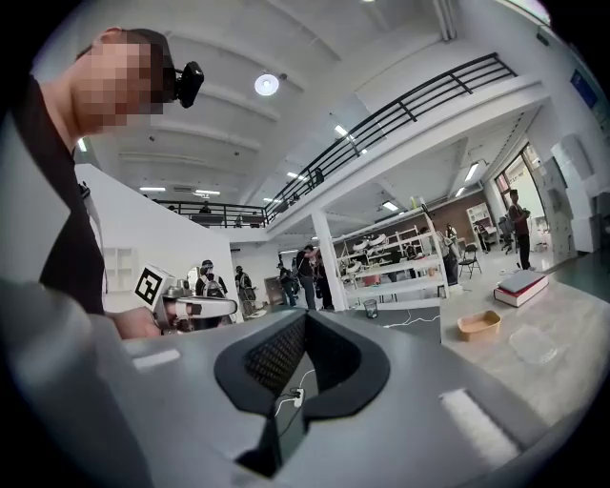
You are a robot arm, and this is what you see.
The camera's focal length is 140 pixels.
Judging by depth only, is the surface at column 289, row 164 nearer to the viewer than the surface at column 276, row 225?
no
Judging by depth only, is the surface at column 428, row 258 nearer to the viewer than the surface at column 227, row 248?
yes
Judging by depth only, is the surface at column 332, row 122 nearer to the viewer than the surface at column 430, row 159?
no
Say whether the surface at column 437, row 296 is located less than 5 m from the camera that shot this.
yes
